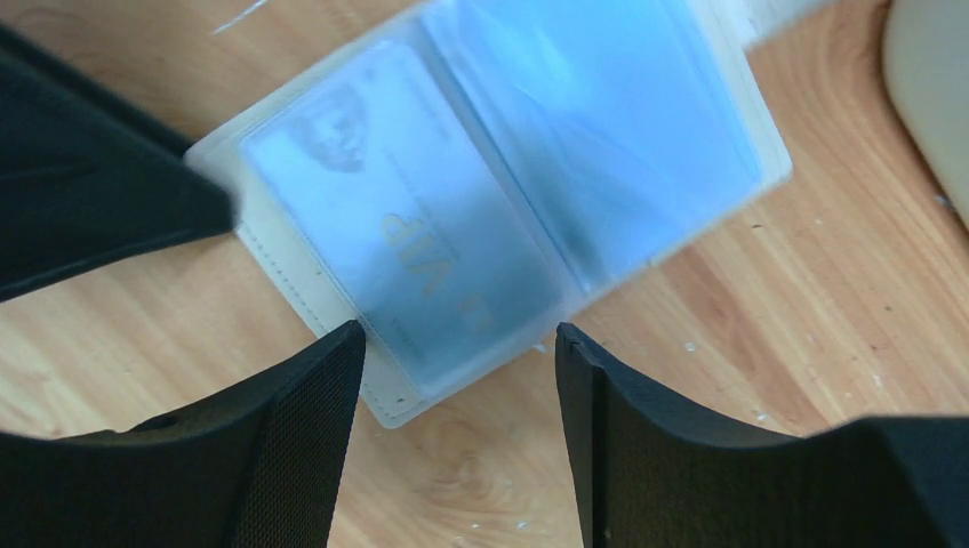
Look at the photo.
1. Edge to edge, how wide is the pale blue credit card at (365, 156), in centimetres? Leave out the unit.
5.7
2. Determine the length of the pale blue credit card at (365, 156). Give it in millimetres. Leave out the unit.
94
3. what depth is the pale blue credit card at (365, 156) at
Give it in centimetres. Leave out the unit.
14.2
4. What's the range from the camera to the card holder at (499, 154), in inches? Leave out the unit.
5.7
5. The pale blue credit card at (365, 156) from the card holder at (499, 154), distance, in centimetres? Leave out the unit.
3.9
